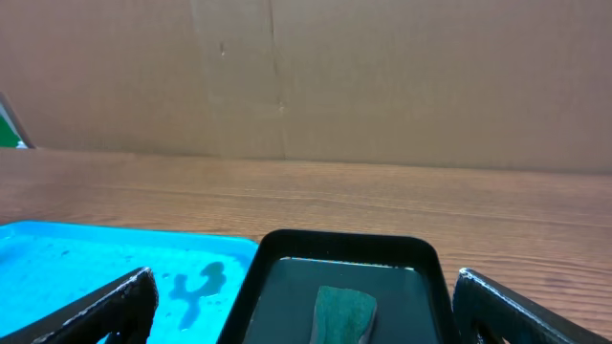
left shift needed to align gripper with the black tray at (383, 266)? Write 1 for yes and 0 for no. 0
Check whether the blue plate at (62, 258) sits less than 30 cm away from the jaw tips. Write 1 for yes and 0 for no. 0
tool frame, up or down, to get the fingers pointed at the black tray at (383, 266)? down
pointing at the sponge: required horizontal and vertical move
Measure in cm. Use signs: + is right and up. (+4.0, -17.3)
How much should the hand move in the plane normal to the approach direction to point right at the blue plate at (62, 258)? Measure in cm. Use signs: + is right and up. (-31.0, -19.4)
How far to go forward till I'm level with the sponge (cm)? 14.7
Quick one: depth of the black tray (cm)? 35.1
